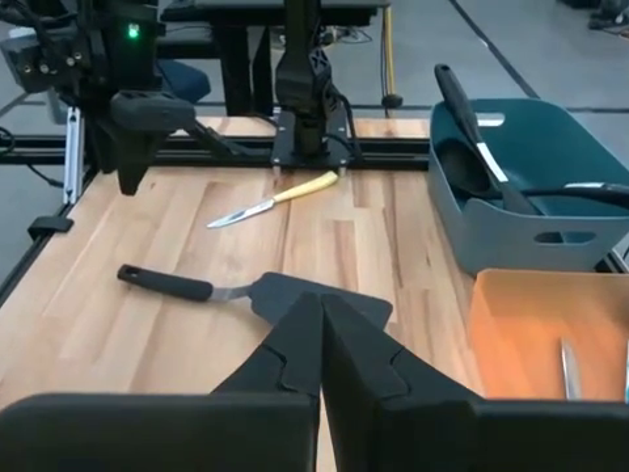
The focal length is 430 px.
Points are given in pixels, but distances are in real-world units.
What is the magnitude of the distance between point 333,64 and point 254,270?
10.393 ft

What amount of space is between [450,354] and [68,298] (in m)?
0.441

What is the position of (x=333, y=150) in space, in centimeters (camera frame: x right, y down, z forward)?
(2.9, -13.9, 69.6)

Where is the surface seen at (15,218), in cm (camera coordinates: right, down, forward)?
(-139.8, -8.3, 187.7)

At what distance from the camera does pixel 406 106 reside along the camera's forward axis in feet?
9.341

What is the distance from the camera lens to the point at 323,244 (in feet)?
1.876

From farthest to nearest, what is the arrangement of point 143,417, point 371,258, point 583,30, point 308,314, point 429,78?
point 583,30
point 429,78
point 371,258
point 308,314
point 143,417

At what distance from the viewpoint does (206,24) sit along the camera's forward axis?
3.554 ft

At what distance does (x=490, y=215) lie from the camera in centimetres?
45.1

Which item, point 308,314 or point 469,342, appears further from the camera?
point 469,342

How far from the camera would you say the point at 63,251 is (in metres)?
0.551

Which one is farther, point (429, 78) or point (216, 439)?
point (429, 78)

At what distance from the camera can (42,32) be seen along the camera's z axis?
0.960 ft

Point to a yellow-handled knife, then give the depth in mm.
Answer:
(271, 199), 636 mm

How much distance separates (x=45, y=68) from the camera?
0.294 m

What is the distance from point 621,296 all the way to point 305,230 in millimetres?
363

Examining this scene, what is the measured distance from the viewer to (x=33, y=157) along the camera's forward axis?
2.326ft

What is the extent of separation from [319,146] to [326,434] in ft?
1.452
